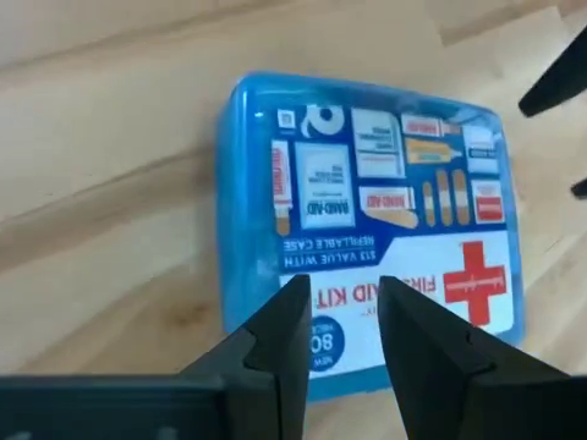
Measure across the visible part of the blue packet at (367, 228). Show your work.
Physical size ~ 13.4 cm
Opposite edges: (360, 84), (376, 389)
Apparent size = sqrt((376 - 360)**2 + (389 - 84)**2) = 305 px
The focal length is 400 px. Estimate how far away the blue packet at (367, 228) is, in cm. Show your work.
Distance = focal length * physical size / apparent size = 400 * 13.4 / 305 = 17.6 cm
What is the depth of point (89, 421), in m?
0.04
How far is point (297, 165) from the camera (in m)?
0.16
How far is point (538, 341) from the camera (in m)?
0.31
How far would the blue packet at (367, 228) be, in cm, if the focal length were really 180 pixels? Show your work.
Distance = focal length * physical size / apparent size = 180 * 13.4 / 305 = 7.9 cm
